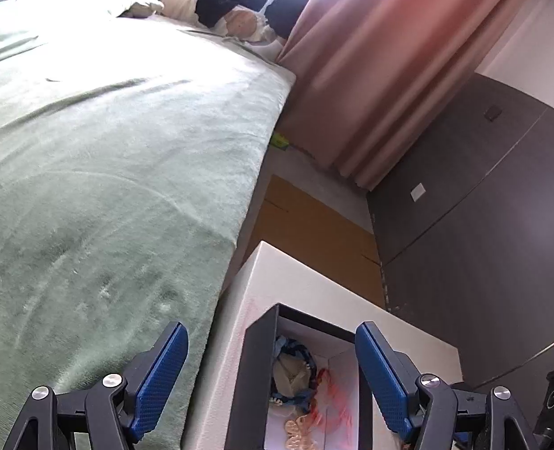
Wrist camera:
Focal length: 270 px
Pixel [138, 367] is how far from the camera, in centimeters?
7.3 cm
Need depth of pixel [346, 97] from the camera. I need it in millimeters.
1335 mm
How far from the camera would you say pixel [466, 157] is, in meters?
1.024 m
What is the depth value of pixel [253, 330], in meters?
0.213 m
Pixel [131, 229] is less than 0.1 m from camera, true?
no
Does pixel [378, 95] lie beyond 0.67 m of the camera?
yes
